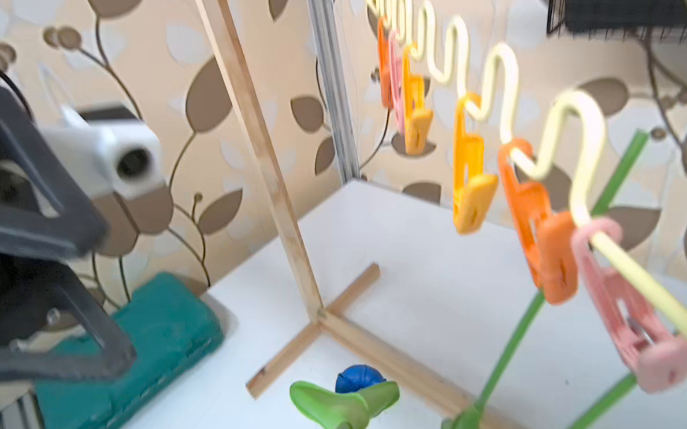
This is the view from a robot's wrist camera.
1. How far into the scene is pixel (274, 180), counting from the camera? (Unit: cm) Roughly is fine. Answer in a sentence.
In camera coordinates, pixel (274, 180) has a depth of 44 cm.
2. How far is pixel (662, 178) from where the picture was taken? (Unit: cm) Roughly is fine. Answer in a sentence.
In this image, the depth of pixel (662, 178) is roughly 50 cm.
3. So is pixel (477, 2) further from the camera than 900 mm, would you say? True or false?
False
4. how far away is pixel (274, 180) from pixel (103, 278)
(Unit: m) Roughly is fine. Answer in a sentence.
The segment joining pixel (103, 278) and pixel (274, 180) has a length of 0.38 m.
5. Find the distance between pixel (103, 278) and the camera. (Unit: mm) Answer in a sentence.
The distance from the camera to pixel (103, 278) is 609 mm.
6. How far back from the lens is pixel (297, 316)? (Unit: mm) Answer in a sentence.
Pixel (297, 316) sits 602 mm from the camera.
